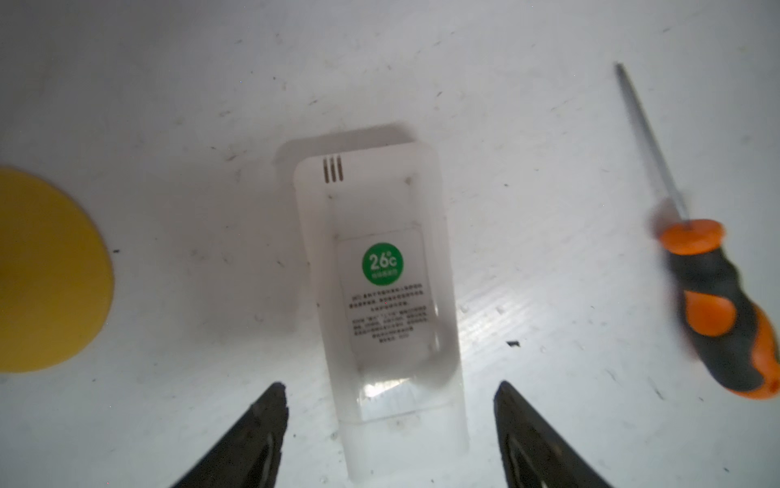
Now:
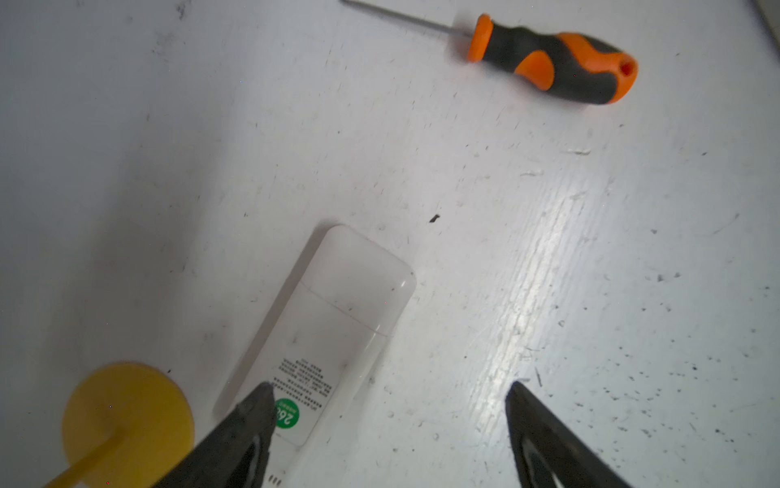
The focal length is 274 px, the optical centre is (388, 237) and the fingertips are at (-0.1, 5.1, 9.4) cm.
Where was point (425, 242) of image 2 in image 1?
[487, 355]
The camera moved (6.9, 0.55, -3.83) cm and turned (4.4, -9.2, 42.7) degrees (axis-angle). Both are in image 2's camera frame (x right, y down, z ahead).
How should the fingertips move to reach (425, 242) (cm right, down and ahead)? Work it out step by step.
Match in image 1: (487, 355)
Lens distortion: small
Corrected for the turn = (487, 355) rotated by (-4.4, 9.2, -42.7) degrees = (611, 262)
Disparity in x = 611 - 425 = 186 px
Pixels from centre = 611 - 388 = 223 px
Depth = (focal length * move right - pixels from centre * move ahead) / disparity = (274 * 6.9 - 223 * (-3.83)) / 186 = (1890.6 - (-854.09)) / 186 = 2744.69 / 186 = 14.8 cm
Right of the camera = (x - centre x) * depth / focal length = (425 - 388) * 14.8 / 274 = 2.0 cm
Down from the camera = (y - centre y) * depth / focal length = (242 - 237) * 14.8 / 274 = 0.3 cm
Offset = (right, down, depth) - fingertips = (2.0, 0.3, 14.8) - (-0.1, 5.1, 9.4) = (2.1, -4.8, 5.4) cm
Is that point where the fingertips would close? no
